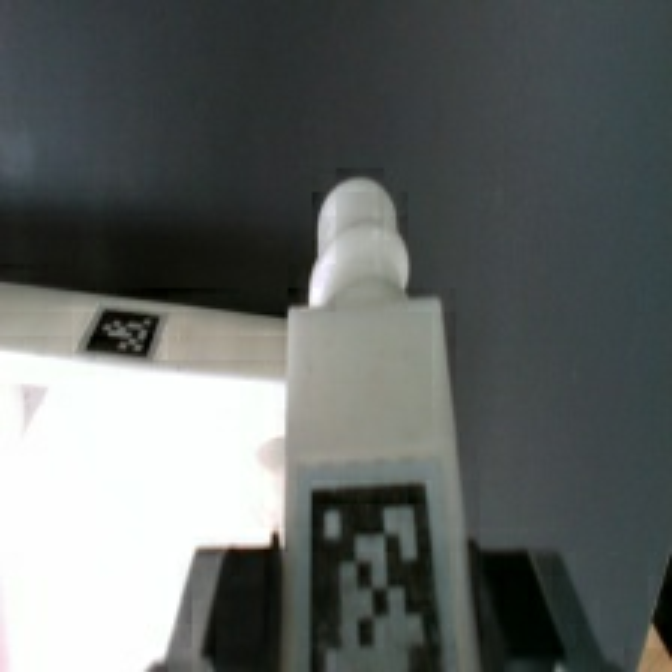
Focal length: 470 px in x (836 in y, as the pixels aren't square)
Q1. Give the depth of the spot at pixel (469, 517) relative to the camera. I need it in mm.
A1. 222 millimetres.

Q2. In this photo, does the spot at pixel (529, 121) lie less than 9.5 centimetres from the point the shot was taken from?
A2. No

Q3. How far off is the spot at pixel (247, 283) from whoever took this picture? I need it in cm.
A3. Approximately 18.5 centimetres.

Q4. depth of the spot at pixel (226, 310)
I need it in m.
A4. I'd estimate 0.187 metres.

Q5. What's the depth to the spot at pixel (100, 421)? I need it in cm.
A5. About 18.8 centimetres from the camera.

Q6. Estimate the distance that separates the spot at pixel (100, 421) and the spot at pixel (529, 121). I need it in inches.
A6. About 7.1 inches apart.

